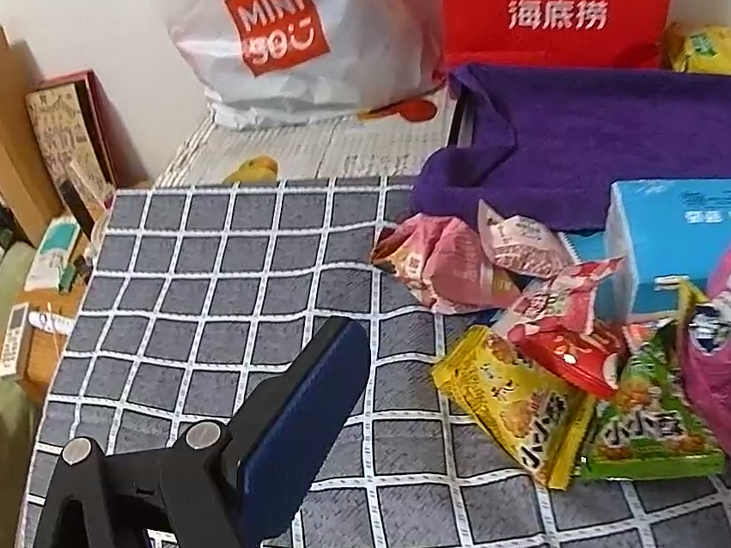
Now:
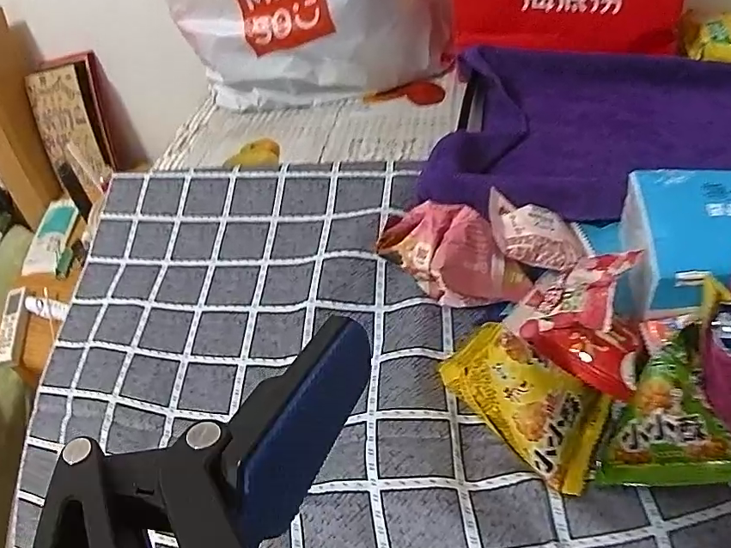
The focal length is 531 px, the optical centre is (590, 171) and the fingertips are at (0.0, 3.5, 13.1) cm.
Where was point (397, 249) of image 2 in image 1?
[390, 259]
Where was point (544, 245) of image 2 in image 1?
[530, 254]
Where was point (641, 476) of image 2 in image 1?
[623, 471]
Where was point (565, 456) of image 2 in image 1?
[551, 452]
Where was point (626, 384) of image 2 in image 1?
[608, 383]
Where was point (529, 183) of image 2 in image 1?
[517, 195]
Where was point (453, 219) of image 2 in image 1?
[443, 230]
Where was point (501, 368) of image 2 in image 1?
[488, 368]
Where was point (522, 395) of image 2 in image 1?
[509, 393]
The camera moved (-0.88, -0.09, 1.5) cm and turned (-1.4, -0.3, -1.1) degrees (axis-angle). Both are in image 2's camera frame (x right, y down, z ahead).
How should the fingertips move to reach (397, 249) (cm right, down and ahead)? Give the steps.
Same point in image 1: (390, 259)
Lens distortion: small
Without the rotation = (390, 259) rotated by (1.4, 0.3, 1.1) degrees = (392, 242)
Parallax in y = 242 - 249 = -7 px, too small to triangulate
Depth ≈ 27.6 cm
Right of the camera ≈ -10.6 cm
Down from the camera ≈ 4.3 cm
From the fingertips = (right, down, depth) - fingertips = (-10.6, 4.3, 27.6) - (0.0, 3.5, 13.1) = (-10.6, 0.8, 14.5) cm
Between the fingers? no
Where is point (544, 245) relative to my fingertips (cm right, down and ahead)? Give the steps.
Same point in image 1: (530, 254)
Lens distortion: small
Without the rotation = (530, 254) rotated by (1.4, 0.3, 1.1) degrees = (532, 240)
Parallax in x = 532 - 544 = -12 px
Pixels from centre = 532 - 590 = -58 px
Depth = (focal length × move right - pixels from centre × move ahead) / parallax = (531 × (-0.88) - (-58) × 1.5) / (-12) = (-467.28 - (-87)) / (-12) = -380.28 / (-12) = 31.7 cm
Right of the camera = (x - centre x) × depth / focal length = (544 - 590) × 31.7 / 531 = -2.7 cm
Down from the camera = (y - centre y) × depth / focal length = (245 - 171) × 31.7 / 531 = 4.4 cm
From the fingertips = (right, down, depth) - fingertips = (-2.7, 4.4, 31.7) - (0.0, 3.5, 13.1) = (-2.7, 0.9, 18.6) cm
Between the fingers? no
